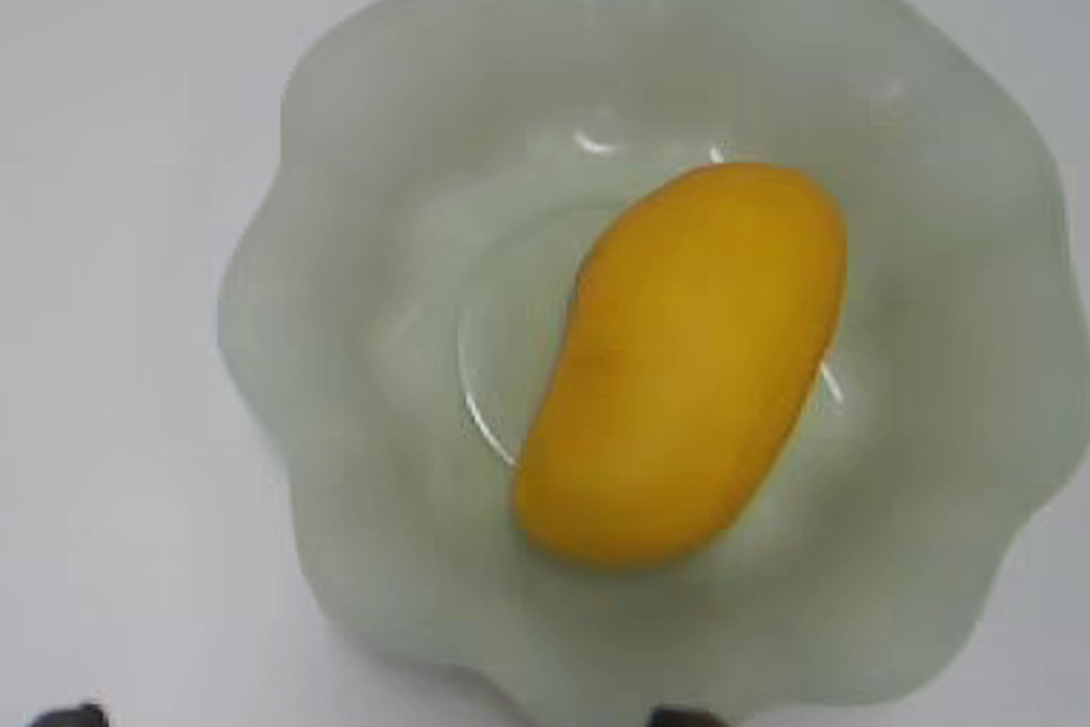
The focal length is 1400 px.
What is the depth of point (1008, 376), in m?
0.344
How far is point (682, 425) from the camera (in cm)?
32.8
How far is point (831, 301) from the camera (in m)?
0.361
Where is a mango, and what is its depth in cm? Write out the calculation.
Location: (702, 313)
Opposite edges: (620, 564), (751, 164)
Size in pixels = sqrt((751 - 620)^2 + (564 - 164)^2) = 421 px
Real size ≈ 11.2 cm
Depth = focal length * real size / size in pixels = 1400 * 11.2 / 421 = 37.2 cm
